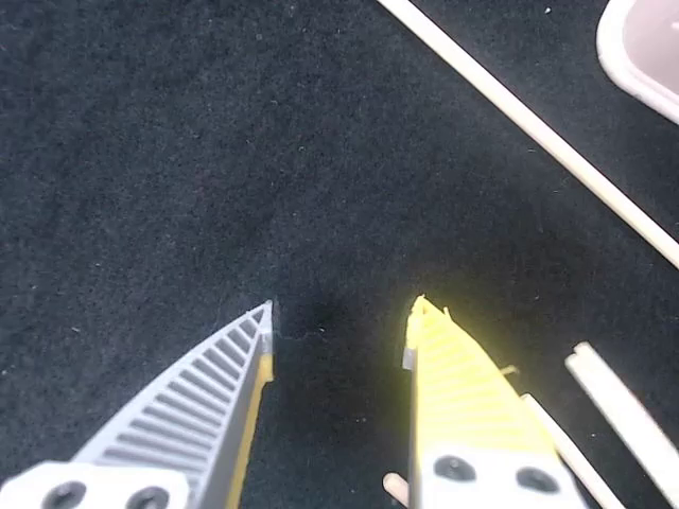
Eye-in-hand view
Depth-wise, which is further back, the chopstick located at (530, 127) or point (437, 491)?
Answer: The chopstick located at (530, 127) is the farther one.
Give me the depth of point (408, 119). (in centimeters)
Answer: The depth is 15.6 cm.
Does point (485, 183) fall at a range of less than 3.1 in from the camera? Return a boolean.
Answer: false
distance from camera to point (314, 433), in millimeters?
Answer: Roughly 145 mm from the viewpoint.
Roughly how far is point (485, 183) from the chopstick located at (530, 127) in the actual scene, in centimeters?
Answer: Around 2.5 cm.
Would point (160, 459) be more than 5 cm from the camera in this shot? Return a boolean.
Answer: true
